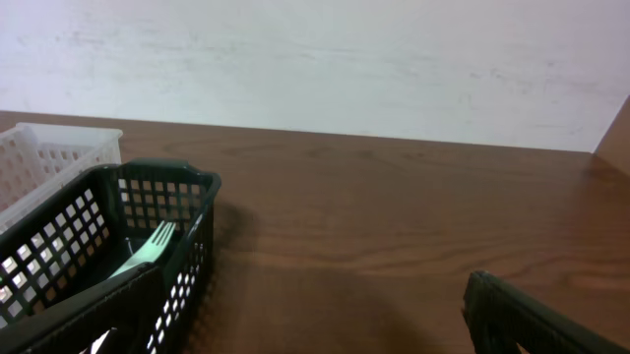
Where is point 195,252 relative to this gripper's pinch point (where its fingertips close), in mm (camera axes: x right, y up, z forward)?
(-97, -29, 171)

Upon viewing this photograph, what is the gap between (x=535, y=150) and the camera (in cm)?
60.5

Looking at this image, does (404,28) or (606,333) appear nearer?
(606,333)

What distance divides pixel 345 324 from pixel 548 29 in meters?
0.552

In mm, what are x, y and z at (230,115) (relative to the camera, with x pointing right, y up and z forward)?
(-153, 113, 599)

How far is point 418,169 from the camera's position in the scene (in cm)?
51.8

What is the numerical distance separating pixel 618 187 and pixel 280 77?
1.894 feet

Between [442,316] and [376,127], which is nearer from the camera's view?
[442,316]

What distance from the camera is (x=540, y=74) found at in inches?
21.32

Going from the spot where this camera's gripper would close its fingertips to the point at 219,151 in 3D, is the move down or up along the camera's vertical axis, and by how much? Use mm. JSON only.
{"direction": "up", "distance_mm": 74}

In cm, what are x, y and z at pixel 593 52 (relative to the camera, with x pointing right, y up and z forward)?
(46.2, 20.3, 52.1)

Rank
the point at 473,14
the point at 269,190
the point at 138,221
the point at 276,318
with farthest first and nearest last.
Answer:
the point at 473,14 → the point at 269,190 → the point at 138,221 → the point at 276,318

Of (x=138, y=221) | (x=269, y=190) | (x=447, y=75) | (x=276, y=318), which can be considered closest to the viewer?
(x=276, y=318)

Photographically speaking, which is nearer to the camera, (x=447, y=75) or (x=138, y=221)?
(x=138, y=221)

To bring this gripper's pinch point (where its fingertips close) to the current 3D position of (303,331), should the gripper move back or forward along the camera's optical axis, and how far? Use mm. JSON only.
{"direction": "forward", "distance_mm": 169}

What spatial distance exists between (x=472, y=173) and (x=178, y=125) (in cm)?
53.8

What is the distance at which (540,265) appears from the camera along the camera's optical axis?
345 millimetres

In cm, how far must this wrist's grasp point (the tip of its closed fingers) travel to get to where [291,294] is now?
21.5

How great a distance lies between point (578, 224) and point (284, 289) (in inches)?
15.40

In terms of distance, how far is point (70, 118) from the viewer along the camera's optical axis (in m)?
0.612

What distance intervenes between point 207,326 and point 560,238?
1.352 ft

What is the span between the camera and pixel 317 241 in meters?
0.360

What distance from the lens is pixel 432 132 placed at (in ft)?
1.988

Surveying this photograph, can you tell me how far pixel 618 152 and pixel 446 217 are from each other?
1.367ft

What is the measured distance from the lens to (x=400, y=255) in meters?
0.348

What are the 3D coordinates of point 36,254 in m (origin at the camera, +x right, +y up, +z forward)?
(-0.206, -0.059, 0.237)

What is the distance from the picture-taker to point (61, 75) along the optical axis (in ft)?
1.884
